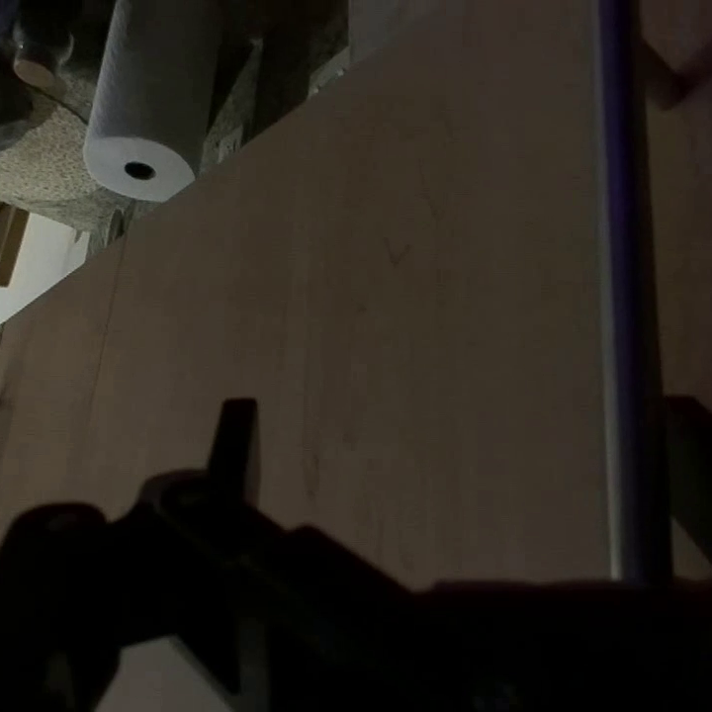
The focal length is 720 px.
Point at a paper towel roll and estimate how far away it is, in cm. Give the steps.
Location: (154, 90)
Edges: (97, 84), (208, 105)
Size in the image = √((208 − 97)² + (105 − 84)²) = 113 px
Physical size ≈ 14.9 cm
Distance from the camera = focal length × physical size ÷ size in the image = 720 × 14.9 ÷ 113 = 94.9 cm
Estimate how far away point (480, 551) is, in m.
0.20
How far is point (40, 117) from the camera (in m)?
1.16
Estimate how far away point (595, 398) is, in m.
0.18
